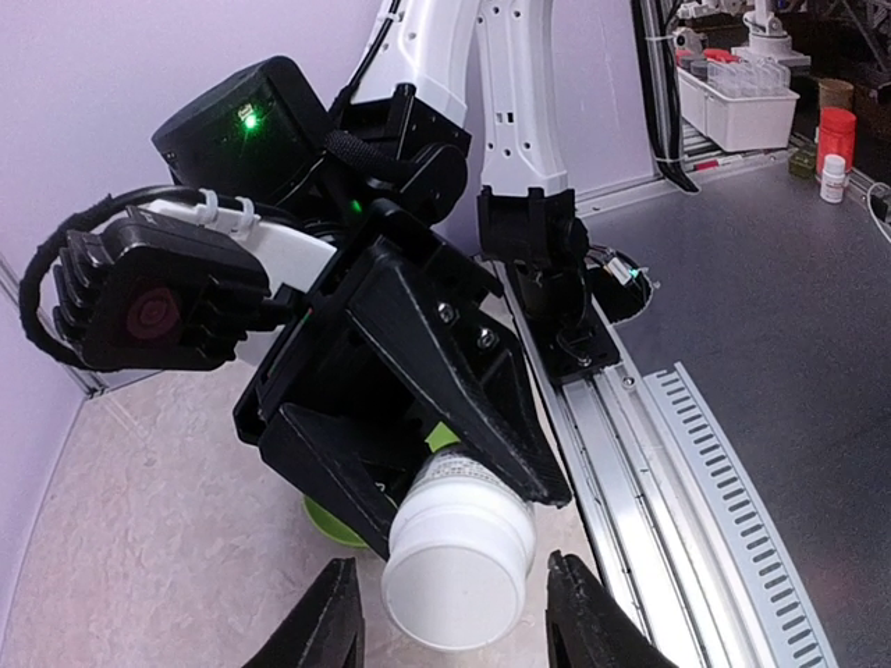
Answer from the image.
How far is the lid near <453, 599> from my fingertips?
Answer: 1.2 cm
